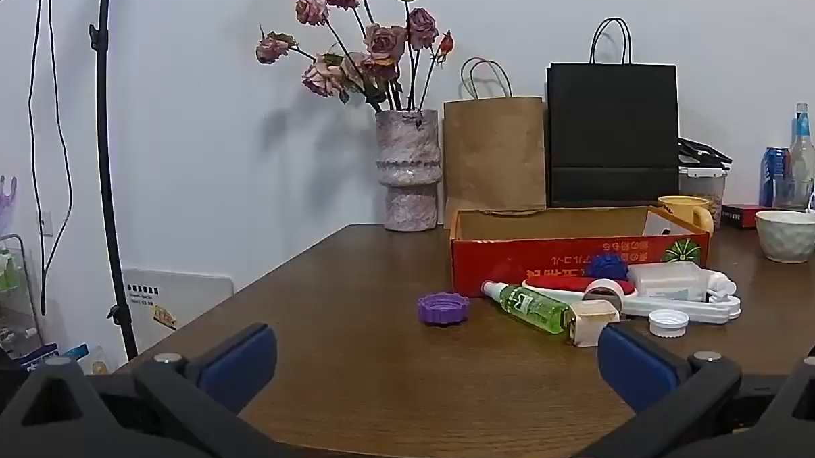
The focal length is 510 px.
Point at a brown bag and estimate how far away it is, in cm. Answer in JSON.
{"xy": [494, 151], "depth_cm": 100.1}
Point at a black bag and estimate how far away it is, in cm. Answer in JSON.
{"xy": [612, 134], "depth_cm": 91.4}
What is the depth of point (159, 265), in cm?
126.5
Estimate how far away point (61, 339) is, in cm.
140.6
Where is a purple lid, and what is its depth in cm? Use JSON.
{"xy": [443, 310], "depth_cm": 50.9}
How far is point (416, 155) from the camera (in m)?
0.975
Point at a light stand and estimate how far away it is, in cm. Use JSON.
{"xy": [103, 90], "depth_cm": 83.5}
